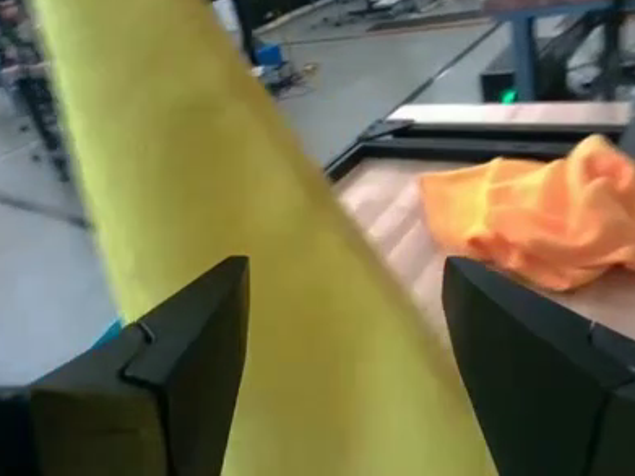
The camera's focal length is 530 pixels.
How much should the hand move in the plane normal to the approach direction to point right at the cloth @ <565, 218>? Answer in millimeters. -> 204 millimeters right, then 115 millimeters down.
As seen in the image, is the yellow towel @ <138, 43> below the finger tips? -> No.
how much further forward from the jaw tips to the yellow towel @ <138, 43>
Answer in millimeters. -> Approximately 46 millimeters.
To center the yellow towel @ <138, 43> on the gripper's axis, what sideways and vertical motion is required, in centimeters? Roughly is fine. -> 5 centimeters left, then 4 centimeters up.
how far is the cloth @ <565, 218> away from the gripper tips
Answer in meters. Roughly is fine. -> Approximately 0.39 meters.
